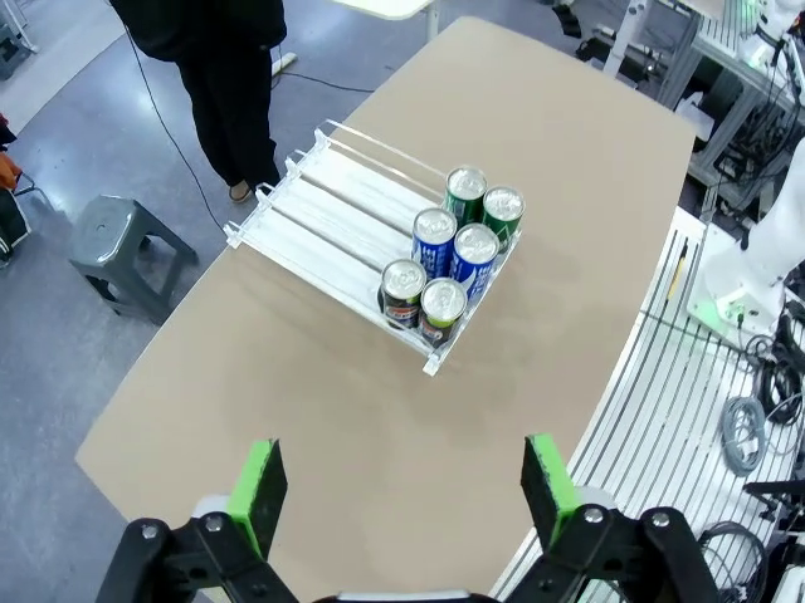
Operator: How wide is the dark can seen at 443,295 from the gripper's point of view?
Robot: 4.4 cm.
